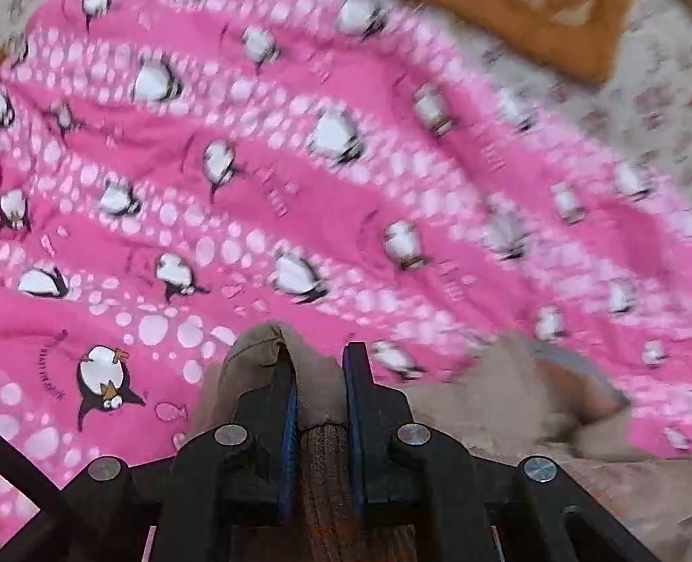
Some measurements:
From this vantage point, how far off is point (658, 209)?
around 37.6 cm
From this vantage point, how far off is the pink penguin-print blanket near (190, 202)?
around 33.9 cm
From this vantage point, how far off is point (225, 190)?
around 34.4 cm
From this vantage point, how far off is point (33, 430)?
around 16.0 cm
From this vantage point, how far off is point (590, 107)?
around 39.1 cm
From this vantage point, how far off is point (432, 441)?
around 7.9 cm
